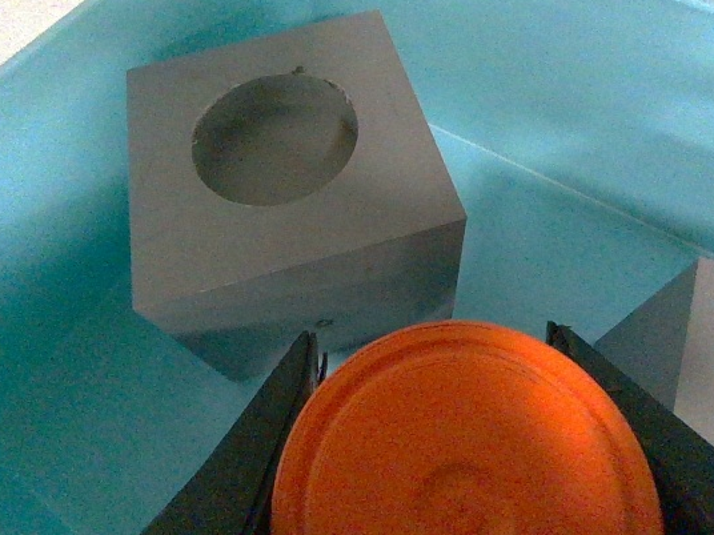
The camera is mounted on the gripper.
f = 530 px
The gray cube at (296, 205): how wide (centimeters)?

9.0 centimeters.

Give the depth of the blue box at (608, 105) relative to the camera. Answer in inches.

7.8 inches.

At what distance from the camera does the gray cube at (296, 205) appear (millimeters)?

150 millimeters.

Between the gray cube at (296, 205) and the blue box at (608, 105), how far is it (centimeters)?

12.7 centimeters.

